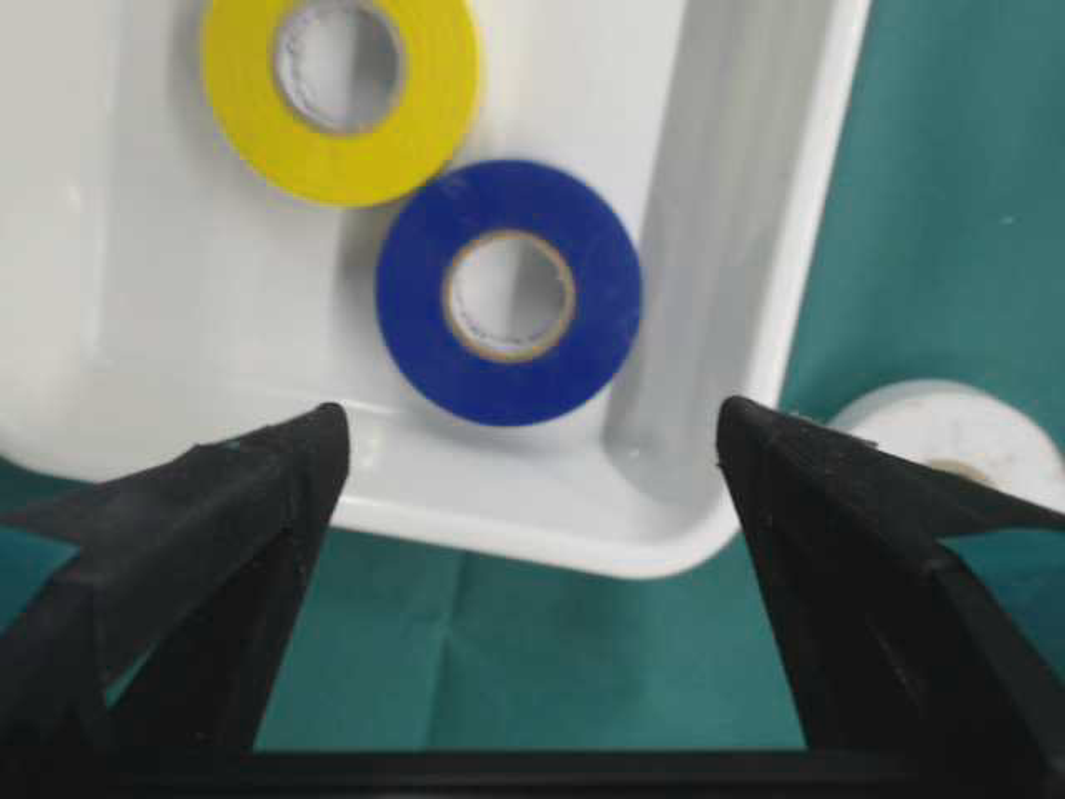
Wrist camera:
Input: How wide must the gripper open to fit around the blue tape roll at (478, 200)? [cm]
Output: around 7.3cm
